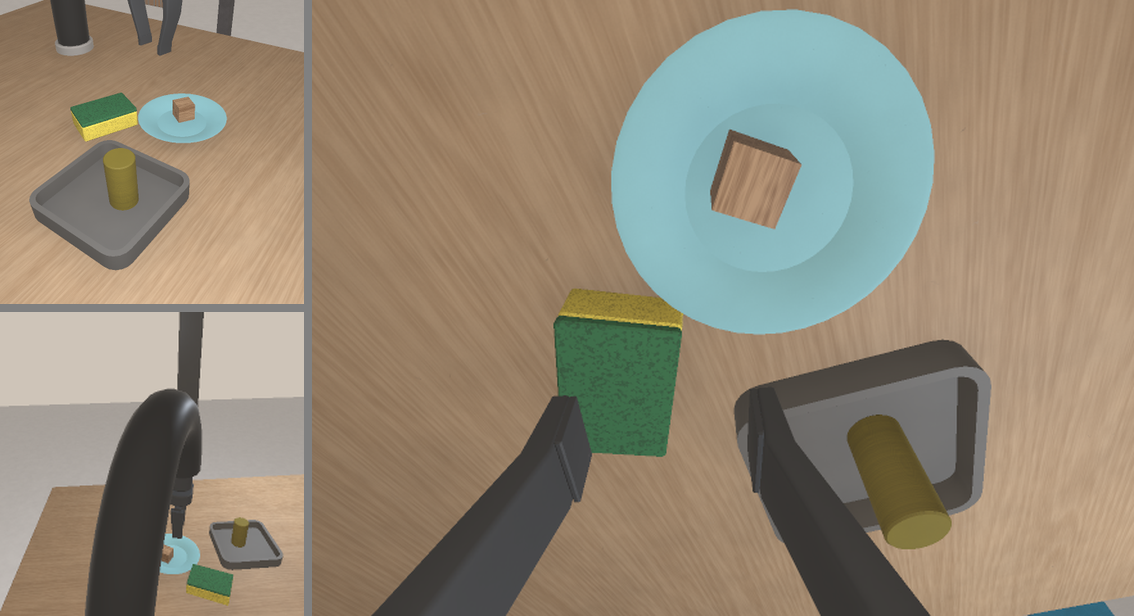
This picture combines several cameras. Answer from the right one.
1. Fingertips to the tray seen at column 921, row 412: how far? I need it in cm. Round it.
Approximately 24 cm.
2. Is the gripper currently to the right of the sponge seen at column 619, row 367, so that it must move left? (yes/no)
Yes.
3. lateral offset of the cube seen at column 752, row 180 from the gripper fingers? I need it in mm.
32 mm to the right, approximately.
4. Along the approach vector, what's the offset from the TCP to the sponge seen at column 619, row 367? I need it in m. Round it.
0.09 m along the approach axis.
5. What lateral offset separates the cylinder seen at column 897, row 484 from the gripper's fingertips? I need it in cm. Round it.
12 cm to the right.
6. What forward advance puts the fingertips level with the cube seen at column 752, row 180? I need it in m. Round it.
Roughly 0.09 m.
